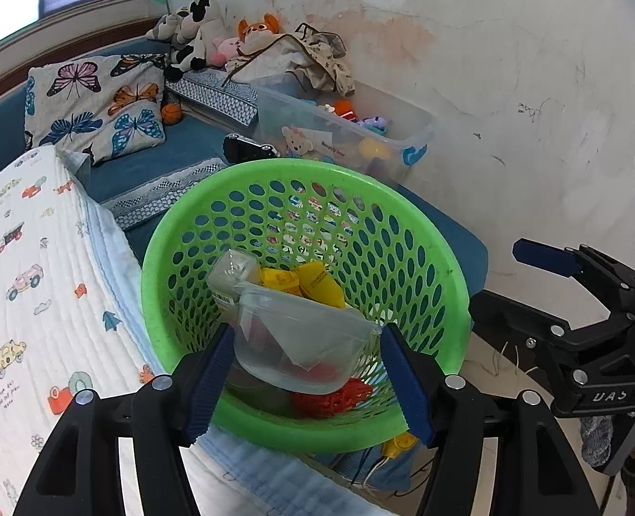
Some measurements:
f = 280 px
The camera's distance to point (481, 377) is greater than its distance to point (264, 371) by 756 mm.
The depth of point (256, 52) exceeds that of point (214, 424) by 606 mm.
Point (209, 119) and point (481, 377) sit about 1407 mm from each other.
